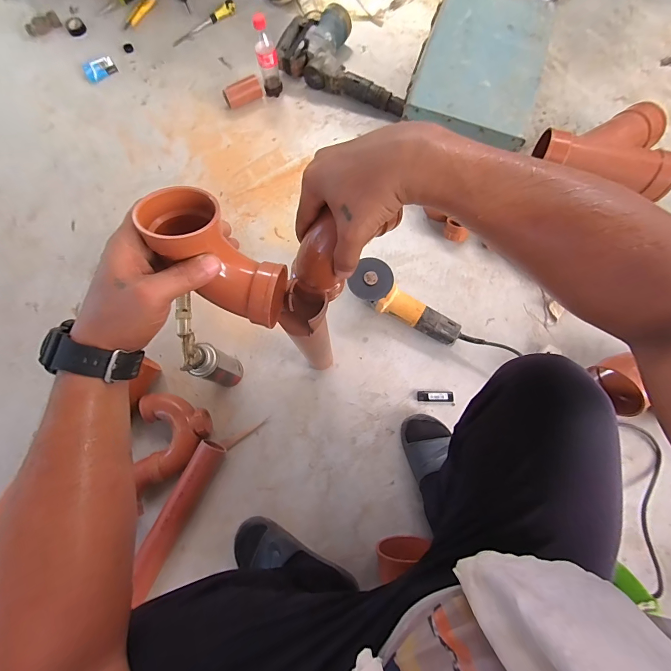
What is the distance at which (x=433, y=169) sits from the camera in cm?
23.6

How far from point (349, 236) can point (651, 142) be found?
0.939m

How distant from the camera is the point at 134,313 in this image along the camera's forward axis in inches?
9.60

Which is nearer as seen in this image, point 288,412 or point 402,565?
point 402,565

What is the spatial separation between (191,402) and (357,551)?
461mm

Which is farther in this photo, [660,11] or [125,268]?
[660,11]

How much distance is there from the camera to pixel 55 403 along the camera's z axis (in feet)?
0.793

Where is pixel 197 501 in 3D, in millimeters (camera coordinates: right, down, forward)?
(-279, 337, 664)

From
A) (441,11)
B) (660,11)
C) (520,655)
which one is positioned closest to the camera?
(520,655)

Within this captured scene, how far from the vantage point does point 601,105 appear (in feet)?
2.957

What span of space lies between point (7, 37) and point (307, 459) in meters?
1.533

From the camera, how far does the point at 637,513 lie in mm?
608

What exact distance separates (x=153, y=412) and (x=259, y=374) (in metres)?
0.228

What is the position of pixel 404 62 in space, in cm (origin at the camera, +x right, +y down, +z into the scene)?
(20.5, -81.2, 97.6)

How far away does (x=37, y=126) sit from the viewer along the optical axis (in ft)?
3.058

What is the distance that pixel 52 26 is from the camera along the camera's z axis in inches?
40.15

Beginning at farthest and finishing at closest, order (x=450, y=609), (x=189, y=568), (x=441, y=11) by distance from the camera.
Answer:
(x=441, y=11) > (x=189, y=568) > (x=450, y=609)

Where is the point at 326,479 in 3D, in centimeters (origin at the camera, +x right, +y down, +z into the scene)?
(-1.8, 29.9, 68.3)

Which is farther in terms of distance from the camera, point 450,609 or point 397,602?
point 397,602

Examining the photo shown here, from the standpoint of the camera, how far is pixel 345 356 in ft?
2.485

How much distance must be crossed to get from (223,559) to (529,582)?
59.6 centimetres

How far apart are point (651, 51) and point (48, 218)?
1734mm

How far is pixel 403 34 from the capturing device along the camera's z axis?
39.54 inches
